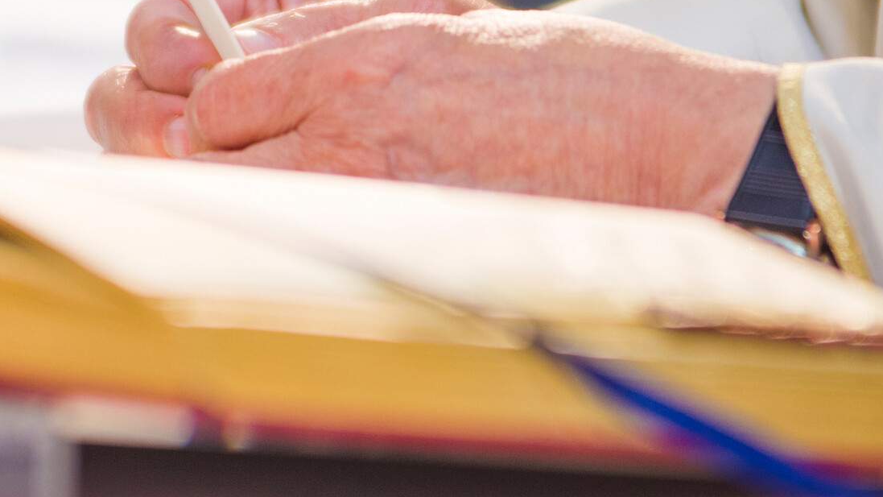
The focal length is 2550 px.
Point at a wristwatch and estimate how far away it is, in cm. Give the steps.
Position in the image: (777, 198)
Endpoints: (772, 106), (798, 255)
Span in the image = √((798 - 772)² + (255 - 106)²) = 151 px
Physical span ≈ 3.3 cm
Distance from the camera = focal length × physical span / span in the image = 2550 × 3.3 / 151 = 55.7 cm
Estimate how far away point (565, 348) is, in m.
0.423
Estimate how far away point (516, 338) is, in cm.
42.4
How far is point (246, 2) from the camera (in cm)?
70.6
